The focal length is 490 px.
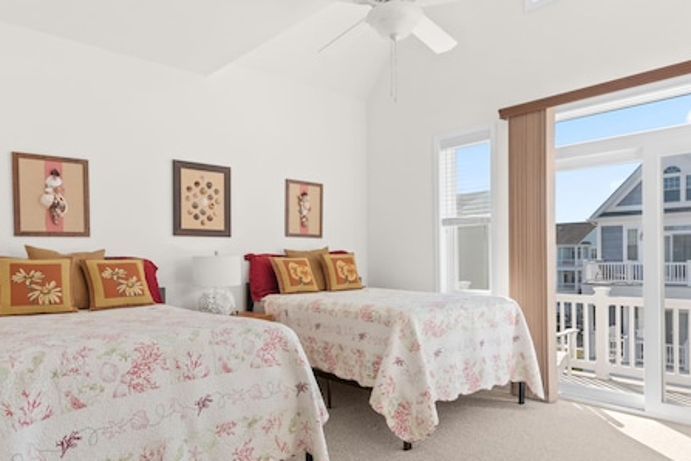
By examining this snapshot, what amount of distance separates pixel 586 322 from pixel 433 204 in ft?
5.55

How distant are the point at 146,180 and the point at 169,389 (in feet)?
7.90

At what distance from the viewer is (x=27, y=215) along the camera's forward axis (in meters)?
3.22

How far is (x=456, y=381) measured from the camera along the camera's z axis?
3005 mm

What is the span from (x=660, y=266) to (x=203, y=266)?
322 centimetres

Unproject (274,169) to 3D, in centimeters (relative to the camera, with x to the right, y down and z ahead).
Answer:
(-66, -56, 459)

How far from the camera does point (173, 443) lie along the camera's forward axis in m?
1.75

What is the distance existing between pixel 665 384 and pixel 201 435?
3.04m

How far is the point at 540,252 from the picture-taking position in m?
3.63

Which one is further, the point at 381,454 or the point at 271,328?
the point at 381,454

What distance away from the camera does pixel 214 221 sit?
4.14 metres

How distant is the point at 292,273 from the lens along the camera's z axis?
161 inches

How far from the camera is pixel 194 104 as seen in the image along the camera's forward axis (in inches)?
161

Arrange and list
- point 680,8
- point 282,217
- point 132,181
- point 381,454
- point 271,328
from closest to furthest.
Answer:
point 271,328 < point 381,454 < point 680,8 < point 132,181 < point 282,217

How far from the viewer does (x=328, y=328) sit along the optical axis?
3286mm

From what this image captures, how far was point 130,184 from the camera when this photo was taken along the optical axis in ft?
12.2

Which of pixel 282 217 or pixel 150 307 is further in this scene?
pixel 282 217

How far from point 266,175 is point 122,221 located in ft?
4.44

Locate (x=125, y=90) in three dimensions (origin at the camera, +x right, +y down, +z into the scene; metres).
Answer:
(-1.65, -1.04, 3.73)

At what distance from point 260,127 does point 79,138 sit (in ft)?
5.03

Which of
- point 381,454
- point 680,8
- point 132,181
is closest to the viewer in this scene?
point 381,454

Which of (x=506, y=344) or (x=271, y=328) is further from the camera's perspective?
(x=506, y=344)

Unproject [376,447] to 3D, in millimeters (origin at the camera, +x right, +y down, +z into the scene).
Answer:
(174, 1228, 2687)
